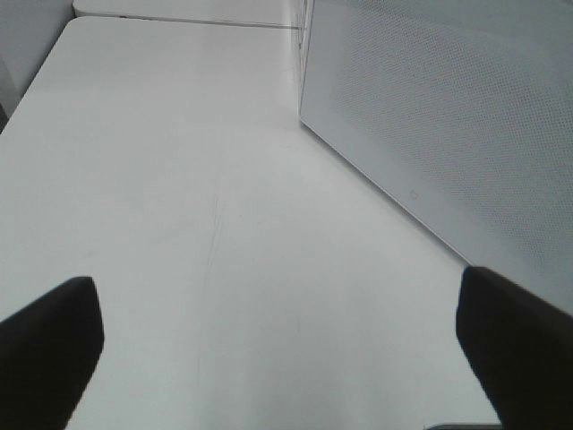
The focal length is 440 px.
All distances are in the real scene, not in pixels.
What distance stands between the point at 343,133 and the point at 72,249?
303mm

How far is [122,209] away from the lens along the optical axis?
0.457 m

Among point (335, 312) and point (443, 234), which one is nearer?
point (335, 312)

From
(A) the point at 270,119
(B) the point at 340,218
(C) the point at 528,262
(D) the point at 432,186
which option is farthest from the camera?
(A) the point at 270,119

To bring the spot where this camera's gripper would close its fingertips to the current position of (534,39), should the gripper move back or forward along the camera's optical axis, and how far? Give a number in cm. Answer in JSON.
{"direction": "forward", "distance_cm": 17.2}

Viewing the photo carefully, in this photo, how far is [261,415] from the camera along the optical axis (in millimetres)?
336

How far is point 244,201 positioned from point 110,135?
189mm

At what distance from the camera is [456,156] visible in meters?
0.384

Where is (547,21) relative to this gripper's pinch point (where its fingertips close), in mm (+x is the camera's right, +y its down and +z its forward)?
(166, -142, 161)

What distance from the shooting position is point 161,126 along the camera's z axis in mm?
544

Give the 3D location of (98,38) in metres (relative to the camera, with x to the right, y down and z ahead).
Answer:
(-0.278, -0.235, 0.665)

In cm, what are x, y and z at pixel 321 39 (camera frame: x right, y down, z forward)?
(3.8, -16.2, 46.1)

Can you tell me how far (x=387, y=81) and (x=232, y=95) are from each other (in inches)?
9.77

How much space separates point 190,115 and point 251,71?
0.410 ft

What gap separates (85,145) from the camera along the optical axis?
51.5cm

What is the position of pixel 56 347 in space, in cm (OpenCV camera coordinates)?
(-5.1, 3.4, 9.9)

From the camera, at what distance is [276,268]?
42.2 centimetres

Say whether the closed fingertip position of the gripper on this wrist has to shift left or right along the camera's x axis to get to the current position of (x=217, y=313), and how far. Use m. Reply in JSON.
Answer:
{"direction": "left", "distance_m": 0.059}

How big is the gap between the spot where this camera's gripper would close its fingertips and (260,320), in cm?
27.7

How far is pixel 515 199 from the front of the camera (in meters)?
0.354

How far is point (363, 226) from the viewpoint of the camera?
46.1 cm

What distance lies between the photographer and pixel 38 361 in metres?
0.092

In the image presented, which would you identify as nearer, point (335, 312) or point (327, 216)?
point (335, 312)

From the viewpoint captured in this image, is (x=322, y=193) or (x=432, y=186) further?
(x=322, y=193)

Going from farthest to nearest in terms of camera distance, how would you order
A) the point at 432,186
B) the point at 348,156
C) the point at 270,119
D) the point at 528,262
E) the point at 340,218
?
the point at 270,119 > the point at 348,156 > the point at 340,218 > the point at 432,186 > the point at 528,262

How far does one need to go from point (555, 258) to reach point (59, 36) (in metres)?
0.699

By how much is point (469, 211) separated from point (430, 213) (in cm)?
4.8
